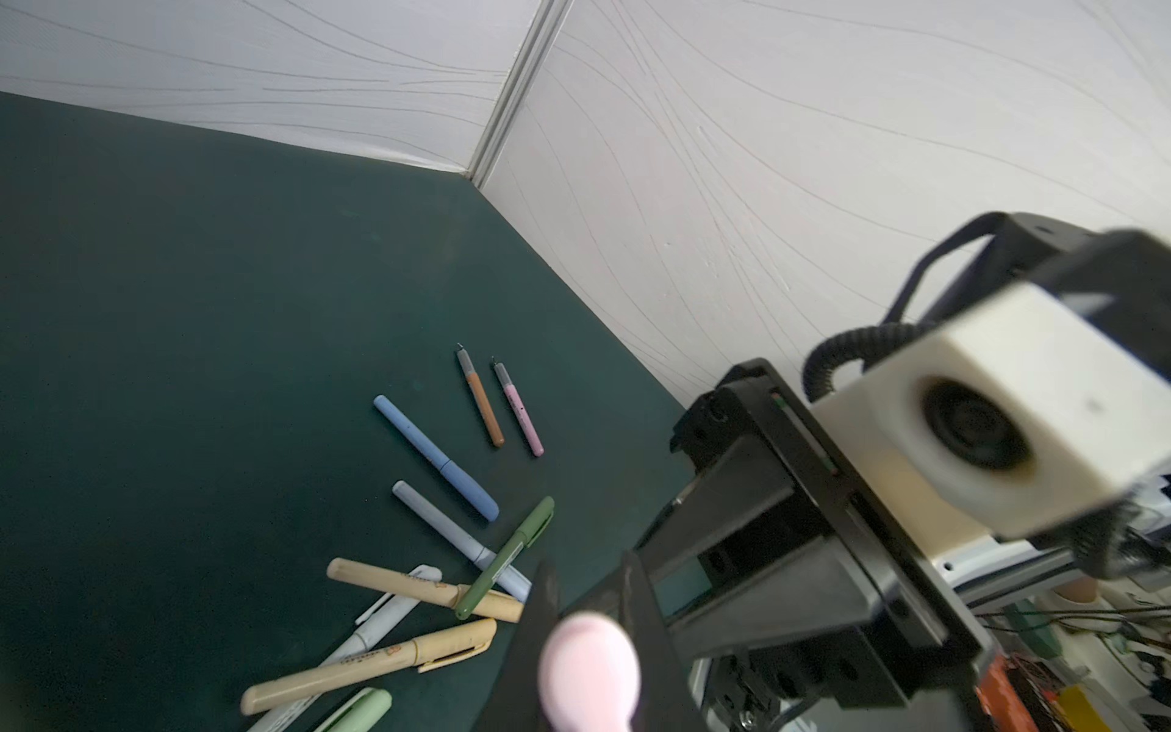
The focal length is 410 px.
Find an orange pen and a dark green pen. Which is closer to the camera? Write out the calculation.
Orange pen: pixel (482, 406), depth ~ 41.0 cm
Dark green pen: pixel (507, 557), depth ~ 30.2 cm
Comparison: 30.2 < 41.0
Answer: dark green pen
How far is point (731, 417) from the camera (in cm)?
14.4
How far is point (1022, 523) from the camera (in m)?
0.07
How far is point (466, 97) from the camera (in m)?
0.70
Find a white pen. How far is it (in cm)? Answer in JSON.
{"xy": [380, 627], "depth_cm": 24.2}
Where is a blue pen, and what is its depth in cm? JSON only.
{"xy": [436, 459], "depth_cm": 33.9}
